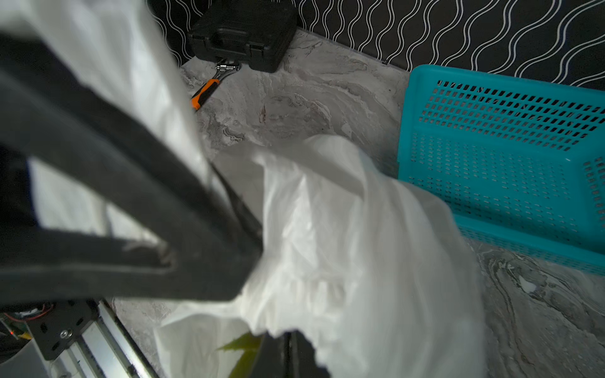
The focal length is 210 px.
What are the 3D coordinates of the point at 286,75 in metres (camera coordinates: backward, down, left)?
(-0.526, -0.254, 0.020)

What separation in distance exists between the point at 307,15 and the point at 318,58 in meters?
0.14

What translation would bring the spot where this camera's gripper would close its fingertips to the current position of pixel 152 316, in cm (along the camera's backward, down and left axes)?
(-21.4, 12.9, 20.9)

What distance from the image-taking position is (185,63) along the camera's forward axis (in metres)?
0.56

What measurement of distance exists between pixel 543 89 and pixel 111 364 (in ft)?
2.46

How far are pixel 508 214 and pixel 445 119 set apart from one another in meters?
0.19

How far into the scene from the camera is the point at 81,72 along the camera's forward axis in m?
0.04

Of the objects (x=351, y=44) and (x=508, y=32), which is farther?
(x=351, y=44)

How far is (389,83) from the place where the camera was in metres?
0.51

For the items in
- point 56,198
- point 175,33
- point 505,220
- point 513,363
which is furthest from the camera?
point 175,33

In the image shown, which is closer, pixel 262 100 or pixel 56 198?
pixel 56 198

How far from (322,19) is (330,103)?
26.0cm

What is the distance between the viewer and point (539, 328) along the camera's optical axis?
28.9cm

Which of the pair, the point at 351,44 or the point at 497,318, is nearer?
the point at 497,318

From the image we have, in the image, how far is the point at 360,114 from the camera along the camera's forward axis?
464 mm

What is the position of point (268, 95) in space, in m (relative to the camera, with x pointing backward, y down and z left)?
(-0.496, -0.196, 0.060)

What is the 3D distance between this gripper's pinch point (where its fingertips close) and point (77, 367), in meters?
0.40

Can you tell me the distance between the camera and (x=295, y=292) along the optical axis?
0.07 m

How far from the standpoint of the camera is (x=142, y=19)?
1.84 inches

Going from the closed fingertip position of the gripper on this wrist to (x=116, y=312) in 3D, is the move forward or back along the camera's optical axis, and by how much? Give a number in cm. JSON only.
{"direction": "forward", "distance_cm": 21.9}

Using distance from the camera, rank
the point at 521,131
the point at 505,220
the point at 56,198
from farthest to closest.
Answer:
the point at 521,131, the point at 505,220, the point at 56,198

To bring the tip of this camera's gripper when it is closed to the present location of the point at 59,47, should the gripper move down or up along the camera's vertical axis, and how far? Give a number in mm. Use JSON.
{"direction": "up", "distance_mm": 76}

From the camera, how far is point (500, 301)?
0.30 metres

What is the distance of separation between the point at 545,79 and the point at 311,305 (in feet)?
2.19

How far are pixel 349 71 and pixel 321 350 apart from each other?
1.883 feet

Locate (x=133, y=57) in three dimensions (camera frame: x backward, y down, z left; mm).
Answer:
(-47, -27, 36)

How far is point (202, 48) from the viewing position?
0.54 m
